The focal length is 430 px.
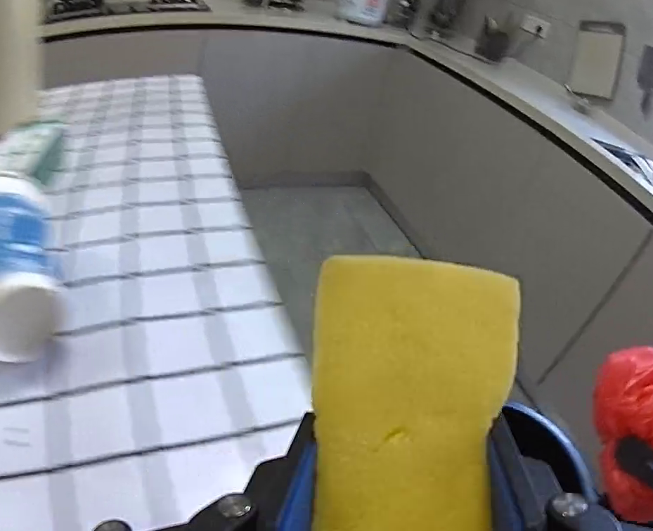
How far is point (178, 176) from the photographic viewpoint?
0.31m

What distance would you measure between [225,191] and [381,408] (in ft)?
0.78

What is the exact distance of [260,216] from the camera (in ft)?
5.96

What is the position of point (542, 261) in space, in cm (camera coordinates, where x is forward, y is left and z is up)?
(121.7, -67.0, 2.2)

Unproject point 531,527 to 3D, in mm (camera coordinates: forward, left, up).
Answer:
(61, -36, -48)

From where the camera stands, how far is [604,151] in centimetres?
93.8

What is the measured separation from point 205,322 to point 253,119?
1.68 metres

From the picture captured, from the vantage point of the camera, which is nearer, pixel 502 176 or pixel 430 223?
pixel 502 176

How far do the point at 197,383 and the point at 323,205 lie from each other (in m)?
1.82

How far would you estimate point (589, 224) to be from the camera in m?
1.04

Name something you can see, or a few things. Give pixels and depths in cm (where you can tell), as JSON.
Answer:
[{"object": "blue-and-white paper cup", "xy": [8, 271]}, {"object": "red bag", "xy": [637, 419], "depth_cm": 15.7}, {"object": "yellow sponge", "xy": [412, 433], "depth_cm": 9.4}, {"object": "checked table", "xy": [131, 328], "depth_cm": 19.6}]

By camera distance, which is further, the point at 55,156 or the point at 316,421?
the point at 55,156

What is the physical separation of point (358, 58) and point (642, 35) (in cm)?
120.3

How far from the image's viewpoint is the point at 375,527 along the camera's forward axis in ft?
0.28

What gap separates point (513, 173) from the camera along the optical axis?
1.29 m

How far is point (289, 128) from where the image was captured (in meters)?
1.83

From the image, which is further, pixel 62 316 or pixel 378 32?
pixel 378 32

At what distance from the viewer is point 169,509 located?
13.4cm
